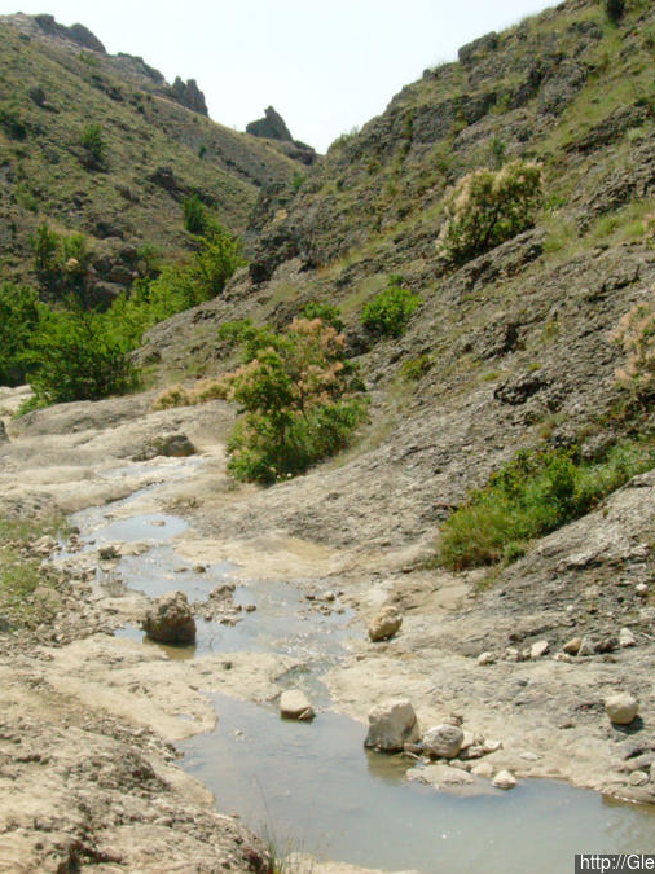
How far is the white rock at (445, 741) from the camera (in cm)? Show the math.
Opposite edges: (421, 742), (464, 742)
True span ~ 36.2 cm
Span in pixels = 464 - 421 = 43 px
Focal length ~ 800 px
Depth = focal length * true span / span in pixels = 800 * 36.2 / 43 = 673.5 cm
